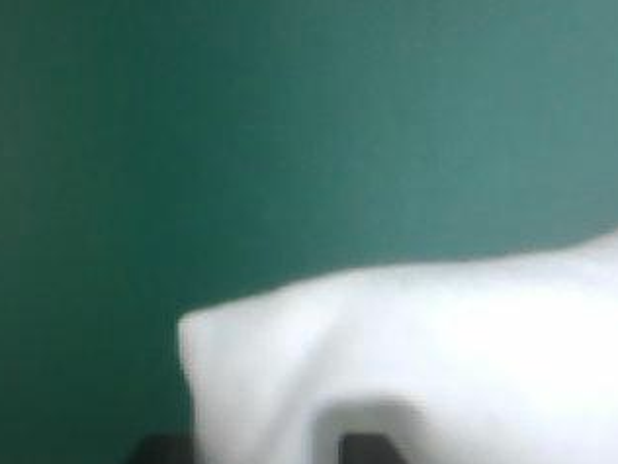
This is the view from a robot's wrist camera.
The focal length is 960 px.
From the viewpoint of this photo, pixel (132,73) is 0.237 meters away.
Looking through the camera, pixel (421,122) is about 0.227 meters away.
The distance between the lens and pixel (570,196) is 0.219 meters.
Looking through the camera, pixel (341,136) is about 0.228 meters away.
